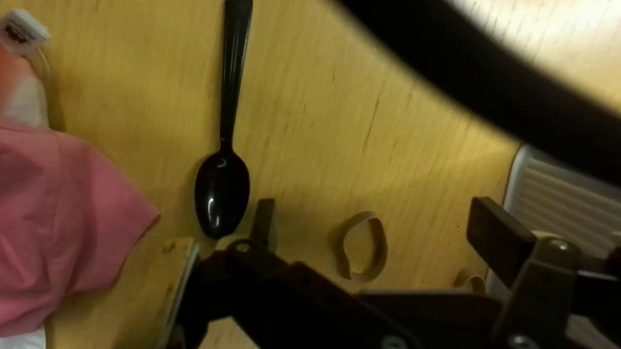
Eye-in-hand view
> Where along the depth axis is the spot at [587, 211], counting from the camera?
0.22 metres
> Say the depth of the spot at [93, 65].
0.23 metres
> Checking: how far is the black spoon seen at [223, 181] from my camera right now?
0.23 metres
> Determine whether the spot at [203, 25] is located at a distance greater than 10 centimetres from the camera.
Yes
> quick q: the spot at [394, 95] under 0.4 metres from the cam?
Yes
